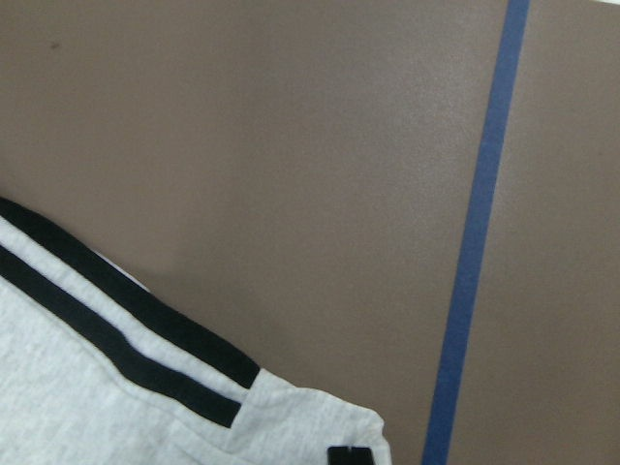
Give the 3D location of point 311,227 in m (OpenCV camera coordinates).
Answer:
(0.000, -0.002, 0.199)

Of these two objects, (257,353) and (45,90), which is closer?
(257,353)

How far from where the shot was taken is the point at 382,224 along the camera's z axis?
19.8 centimetres

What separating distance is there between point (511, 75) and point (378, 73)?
6.2 cm

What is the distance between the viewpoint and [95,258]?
7.67 inches

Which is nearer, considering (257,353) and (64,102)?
(257,353)

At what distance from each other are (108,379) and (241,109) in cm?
13.1

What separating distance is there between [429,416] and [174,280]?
0.398 feet

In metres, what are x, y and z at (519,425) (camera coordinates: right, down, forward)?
(0.085, 0.079, 0.181)

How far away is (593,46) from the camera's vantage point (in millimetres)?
212

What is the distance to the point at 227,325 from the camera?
0.19 meters

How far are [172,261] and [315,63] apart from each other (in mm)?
113

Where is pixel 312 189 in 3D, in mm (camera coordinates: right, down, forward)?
(1, -19, 202)

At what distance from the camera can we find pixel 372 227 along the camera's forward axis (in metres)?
0.20

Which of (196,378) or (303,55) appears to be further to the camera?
(303,55)

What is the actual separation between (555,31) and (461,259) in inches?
4.76

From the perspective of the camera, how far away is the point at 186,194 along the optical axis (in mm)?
203

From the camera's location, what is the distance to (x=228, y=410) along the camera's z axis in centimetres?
18.2

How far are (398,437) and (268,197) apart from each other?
0.377ft

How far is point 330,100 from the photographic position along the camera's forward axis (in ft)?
0.69

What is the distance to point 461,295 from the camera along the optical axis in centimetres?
19.2
